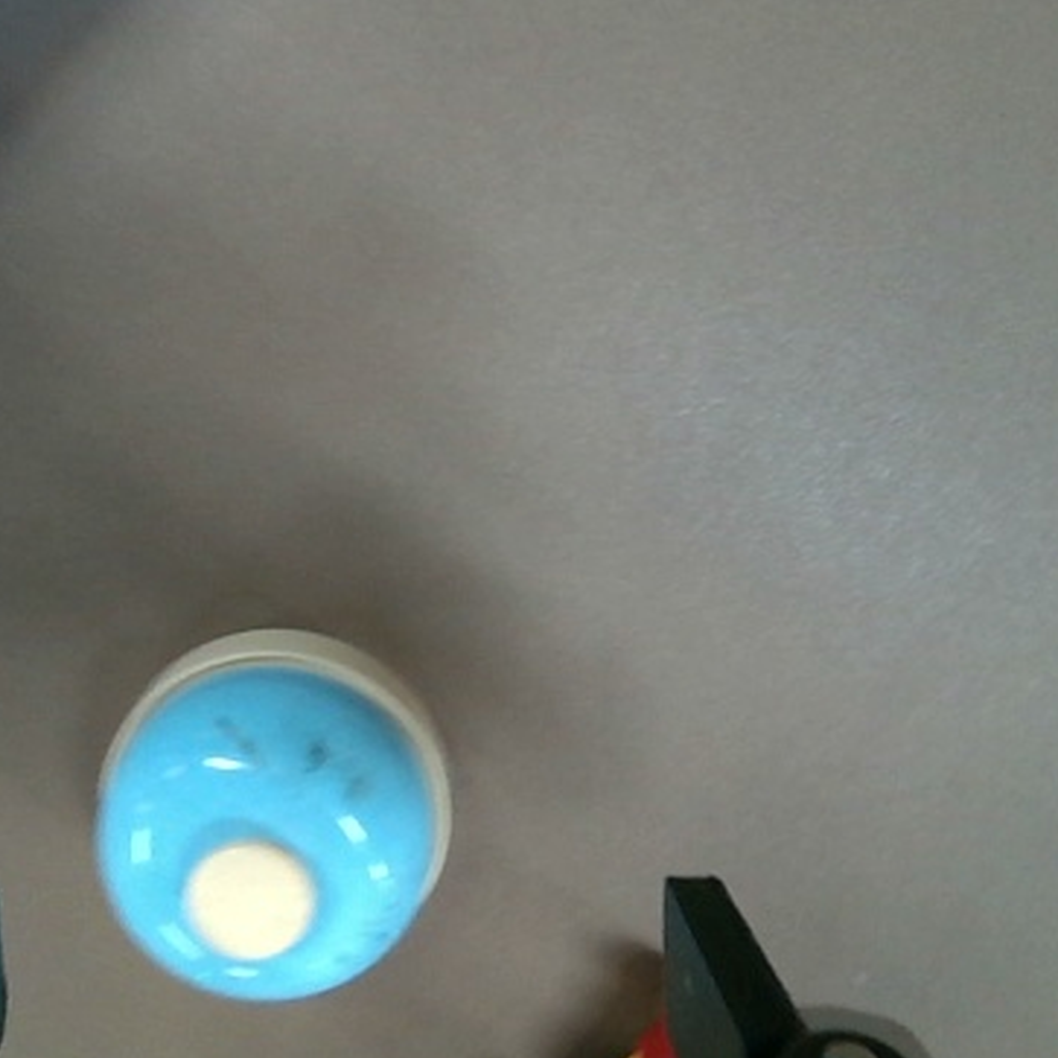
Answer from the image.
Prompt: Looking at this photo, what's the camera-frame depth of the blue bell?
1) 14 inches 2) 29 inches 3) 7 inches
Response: 3

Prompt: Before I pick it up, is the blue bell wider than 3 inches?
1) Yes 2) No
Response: 2

